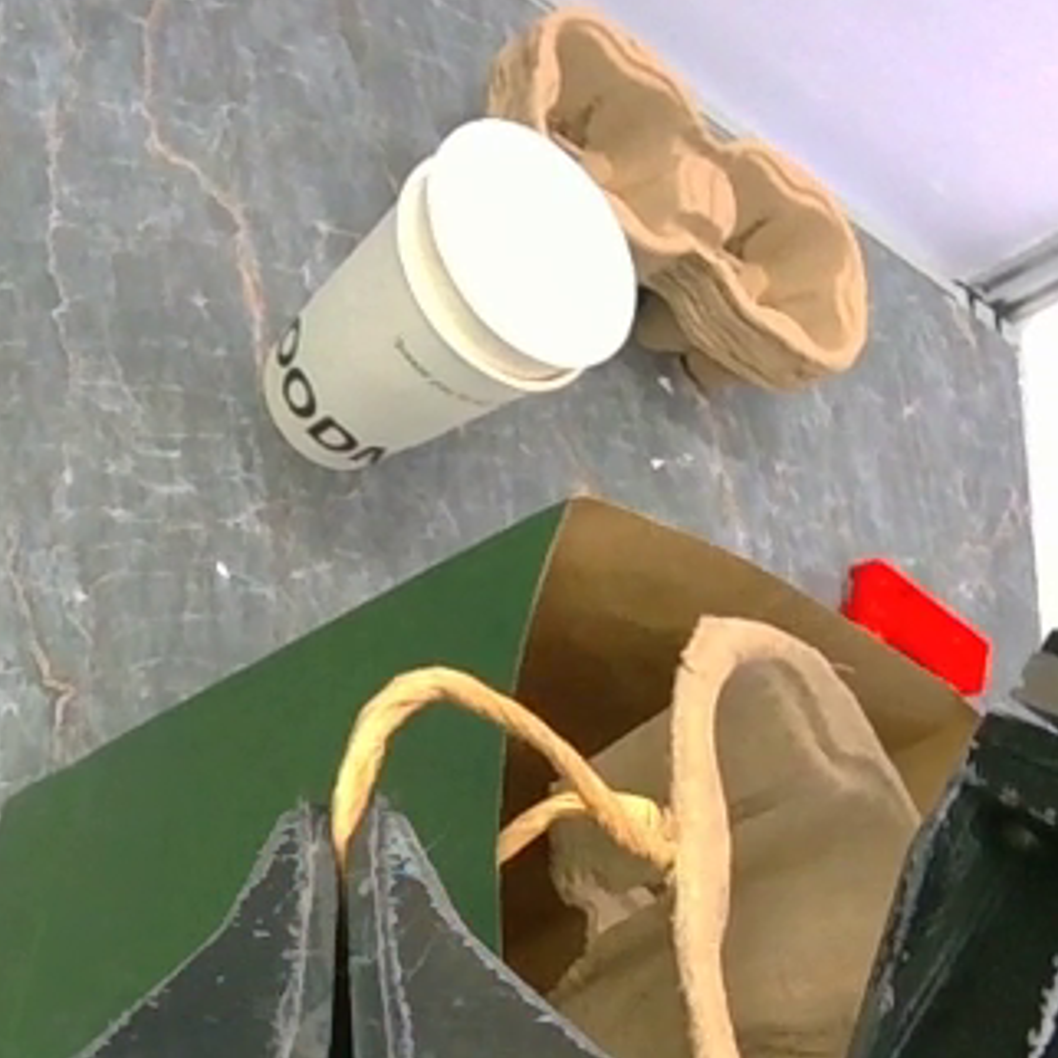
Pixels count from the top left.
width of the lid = 0.09 meters
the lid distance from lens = 0.47 meters
